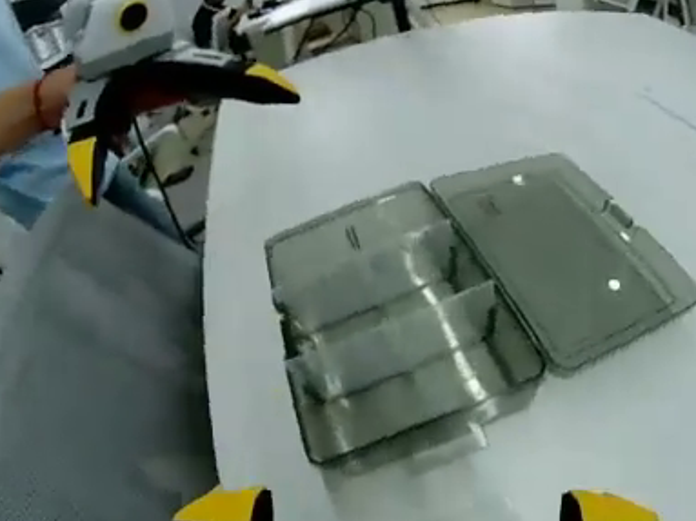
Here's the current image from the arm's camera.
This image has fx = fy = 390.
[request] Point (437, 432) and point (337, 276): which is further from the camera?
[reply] Point (337, 276)
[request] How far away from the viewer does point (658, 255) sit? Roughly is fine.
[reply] ~18 centimeters
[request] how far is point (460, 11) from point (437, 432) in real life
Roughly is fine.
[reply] ~486 centimeters
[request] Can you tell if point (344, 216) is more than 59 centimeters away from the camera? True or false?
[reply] False
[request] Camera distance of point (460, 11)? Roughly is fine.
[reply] ~373 centimeters
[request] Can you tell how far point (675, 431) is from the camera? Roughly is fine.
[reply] ~14 centimeters
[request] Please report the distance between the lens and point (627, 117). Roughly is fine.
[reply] ~34 centimeters
